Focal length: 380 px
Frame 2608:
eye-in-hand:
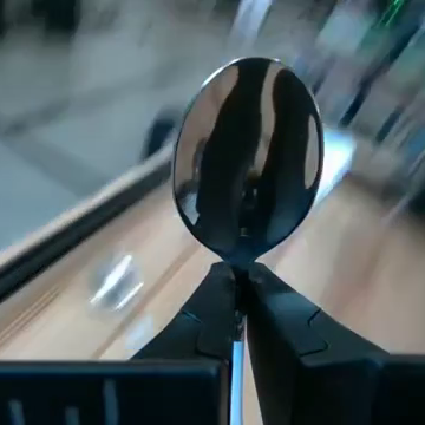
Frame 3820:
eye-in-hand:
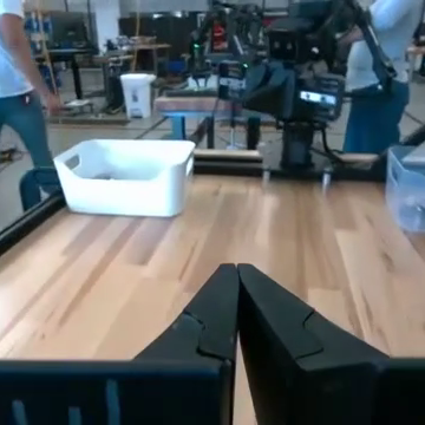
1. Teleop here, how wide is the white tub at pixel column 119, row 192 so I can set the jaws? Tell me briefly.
Around 18.8cm, I'd say.
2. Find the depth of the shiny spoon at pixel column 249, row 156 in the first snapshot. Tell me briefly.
9.4cm from the camera.
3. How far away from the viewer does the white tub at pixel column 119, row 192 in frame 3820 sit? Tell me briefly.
The white tub at pixel column 119, row 192 in frame 3820 sits about 54.7cm away.
